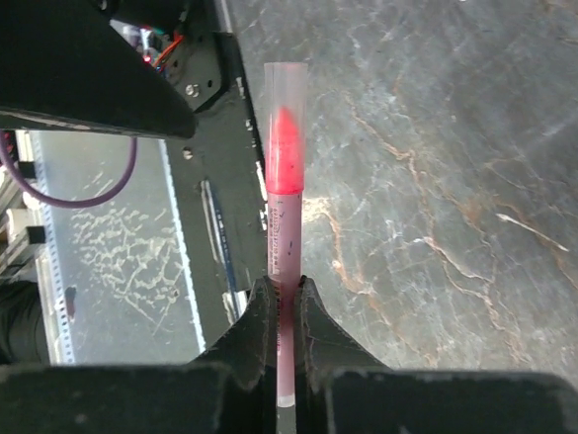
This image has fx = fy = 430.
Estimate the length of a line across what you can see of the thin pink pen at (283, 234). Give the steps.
Actual size ≈ 1.1 cm
Edges: (268, 234), (300, 234)
Size in pixels = 300 - 268 = 32 px
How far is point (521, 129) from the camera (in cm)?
19.6
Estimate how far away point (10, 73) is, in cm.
12.1
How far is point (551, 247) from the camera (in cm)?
19.0
